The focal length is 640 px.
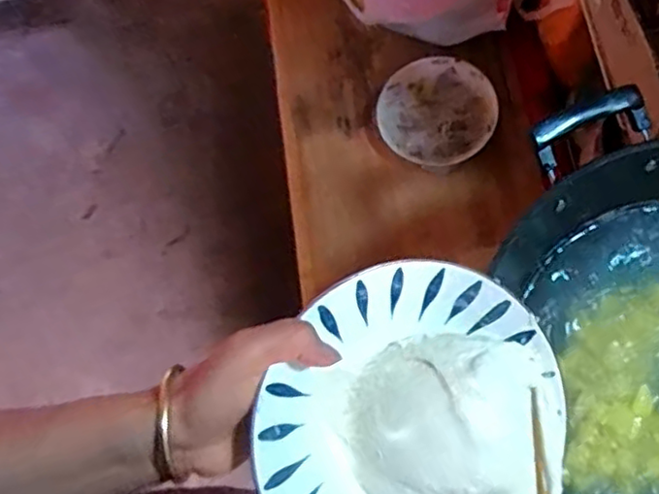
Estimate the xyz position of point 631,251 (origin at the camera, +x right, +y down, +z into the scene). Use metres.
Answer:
(0.272, 0.004, 0.537)

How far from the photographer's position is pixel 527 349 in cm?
41.0

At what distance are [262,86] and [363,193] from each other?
0.87 m

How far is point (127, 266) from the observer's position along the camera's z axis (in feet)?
5.71

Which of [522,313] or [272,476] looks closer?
[272,476]

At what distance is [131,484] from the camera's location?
376 millimetres

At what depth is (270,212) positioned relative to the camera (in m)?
1.62

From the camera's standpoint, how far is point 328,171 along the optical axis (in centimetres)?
105.4

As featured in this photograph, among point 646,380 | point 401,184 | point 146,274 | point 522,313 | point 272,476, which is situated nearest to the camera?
point 272,476

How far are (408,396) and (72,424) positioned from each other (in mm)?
179

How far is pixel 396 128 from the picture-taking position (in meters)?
0.97

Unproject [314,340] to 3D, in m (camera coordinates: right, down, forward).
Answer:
(-0.005, 0.052, 0.370)

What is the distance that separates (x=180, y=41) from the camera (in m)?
1.96

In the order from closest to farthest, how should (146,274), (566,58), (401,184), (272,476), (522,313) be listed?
(272,476), (522,313), (566,58), (401,184), (146,274)

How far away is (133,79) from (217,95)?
0.28 meters

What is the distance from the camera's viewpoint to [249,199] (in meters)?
1.64

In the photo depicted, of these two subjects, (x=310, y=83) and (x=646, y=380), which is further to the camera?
(x=310, y=83)

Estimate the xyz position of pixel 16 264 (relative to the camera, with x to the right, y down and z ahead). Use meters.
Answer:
(-0.735, 0.040, 1.799)

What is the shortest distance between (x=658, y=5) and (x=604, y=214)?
0.21 meters

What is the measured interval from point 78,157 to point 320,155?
100.4 cm

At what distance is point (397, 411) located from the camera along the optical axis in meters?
0.40

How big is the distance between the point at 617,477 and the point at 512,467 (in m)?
0.17
